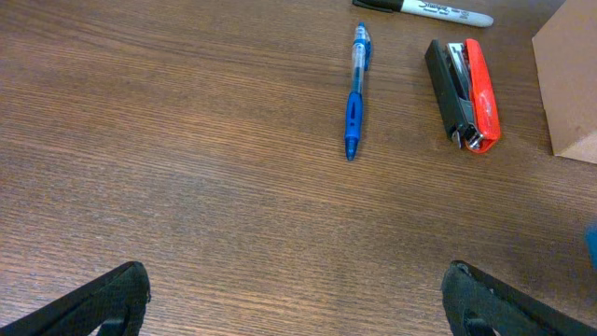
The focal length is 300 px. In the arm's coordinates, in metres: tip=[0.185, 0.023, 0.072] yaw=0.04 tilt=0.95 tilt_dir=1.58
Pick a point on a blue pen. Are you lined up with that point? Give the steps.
Blue pen: at (361, 46)
Spot straight below the gripper: (291, 300)
Error right in the image ≈ 0.055 m
Error up in the image ≈ 0.197 m
Image right, in the arm's axes = (cos(yaw), sin(yaw)) = (cos(0.04), sin(0.04)) = (0.999, 0.040)
Image up, in the arm's axes = (-sin(yaw), cos(yaw)) = (-0.040, 0.999)
Move = error right · image right + error up · image up = 0.055 · (0.999, 0.040) + 0.197 · (-0.040, 0.999) = (0.047, 0.199) m
New position = tip + move = (0.185, 0.023) + (0.047, 0.199) = (0.232, 0.222) m
Distance to move = √(0.047² + 0.199²) = 0.204 m
Lined up (within 0.02 m)? 0.204 ≥ 0.02, so no
